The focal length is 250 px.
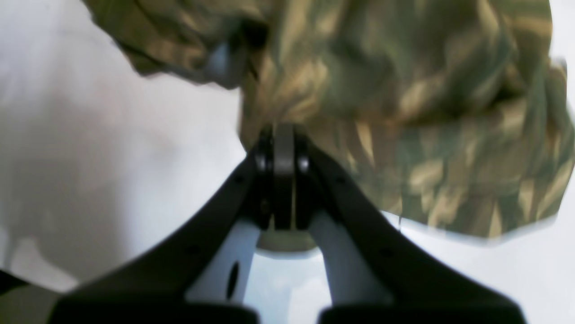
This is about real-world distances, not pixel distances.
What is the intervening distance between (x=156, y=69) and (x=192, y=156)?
0.074 metres

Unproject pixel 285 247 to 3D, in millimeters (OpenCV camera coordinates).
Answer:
(-3, 73, 212)

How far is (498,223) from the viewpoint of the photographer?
219 millimetres

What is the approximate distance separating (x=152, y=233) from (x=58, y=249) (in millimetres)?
81

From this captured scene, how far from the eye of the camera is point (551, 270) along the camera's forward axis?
0.753ft

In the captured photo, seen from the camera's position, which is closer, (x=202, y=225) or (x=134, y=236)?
(x=202, y=225)

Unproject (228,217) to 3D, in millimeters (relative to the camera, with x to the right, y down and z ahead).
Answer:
(-16, 15, 67)

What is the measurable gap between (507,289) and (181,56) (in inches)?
13.91

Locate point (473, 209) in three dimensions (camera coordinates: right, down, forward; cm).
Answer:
(16.2, 4.1, 21.3)

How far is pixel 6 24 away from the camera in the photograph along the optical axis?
0.186m

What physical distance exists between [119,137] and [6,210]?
4.45 inches

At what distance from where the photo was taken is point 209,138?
0.660 feet

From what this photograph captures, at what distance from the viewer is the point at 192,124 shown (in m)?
0.200

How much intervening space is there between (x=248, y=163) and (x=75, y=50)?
0.654ft

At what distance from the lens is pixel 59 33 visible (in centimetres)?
18.8

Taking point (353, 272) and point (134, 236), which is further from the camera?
point (134, 236)

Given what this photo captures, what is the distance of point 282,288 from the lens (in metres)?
0.216

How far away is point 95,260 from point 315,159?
0.734 feet

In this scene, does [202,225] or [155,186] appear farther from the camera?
[155,186]

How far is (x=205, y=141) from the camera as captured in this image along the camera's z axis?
0.201 m

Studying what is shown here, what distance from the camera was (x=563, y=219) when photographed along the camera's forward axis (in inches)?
8.84
